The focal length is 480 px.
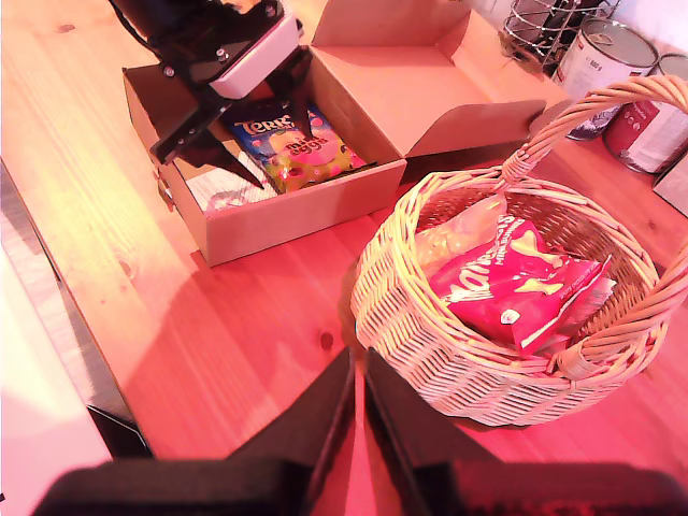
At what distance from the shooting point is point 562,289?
1.086ft

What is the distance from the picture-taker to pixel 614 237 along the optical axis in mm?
386

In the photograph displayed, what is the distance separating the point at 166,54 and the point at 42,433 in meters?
0.27

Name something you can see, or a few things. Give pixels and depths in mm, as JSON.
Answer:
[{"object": "worktop", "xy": [246, 323], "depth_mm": 403}, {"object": "woven basket", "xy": [430, 323], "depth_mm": 289}]

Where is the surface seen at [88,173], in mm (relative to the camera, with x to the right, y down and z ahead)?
(-244, -81, 455)

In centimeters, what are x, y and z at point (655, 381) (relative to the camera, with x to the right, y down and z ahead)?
(28.4, 11.3, 45.6)

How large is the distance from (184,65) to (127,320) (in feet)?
0.65

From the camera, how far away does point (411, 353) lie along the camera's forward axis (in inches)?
12.26

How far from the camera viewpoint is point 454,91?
0.60 meters

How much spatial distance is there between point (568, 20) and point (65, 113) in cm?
60.8

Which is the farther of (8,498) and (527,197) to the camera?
(527,197)

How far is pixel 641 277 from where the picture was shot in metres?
0.37

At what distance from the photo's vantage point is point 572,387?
29.5cm

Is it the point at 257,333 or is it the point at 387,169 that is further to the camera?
the point at 387,169

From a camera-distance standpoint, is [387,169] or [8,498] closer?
[8,498]

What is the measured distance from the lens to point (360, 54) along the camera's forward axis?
0.58 m

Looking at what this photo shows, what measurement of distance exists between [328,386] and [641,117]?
0.66 m

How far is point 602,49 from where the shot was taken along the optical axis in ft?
1.92
